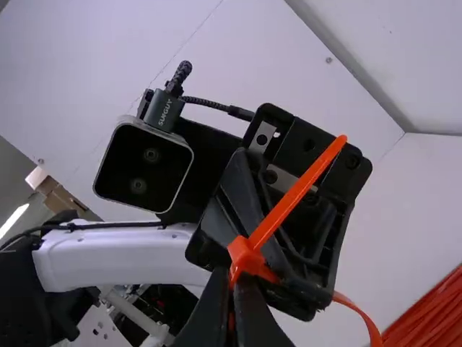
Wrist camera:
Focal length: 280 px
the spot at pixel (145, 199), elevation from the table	0.40m
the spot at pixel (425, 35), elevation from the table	0.24m
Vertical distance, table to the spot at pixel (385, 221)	0.00m
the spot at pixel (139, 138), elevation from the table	0.43m
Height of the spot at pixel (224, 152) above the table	0.39m
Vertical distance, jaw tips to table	0.36m
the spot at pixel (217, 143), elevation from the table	0.39m
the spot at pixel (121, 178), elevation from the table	0.42m
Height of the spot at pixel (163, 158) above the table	0.41m
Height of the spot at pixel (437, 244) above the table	0.00m
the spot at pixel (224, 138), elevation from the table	0.39m
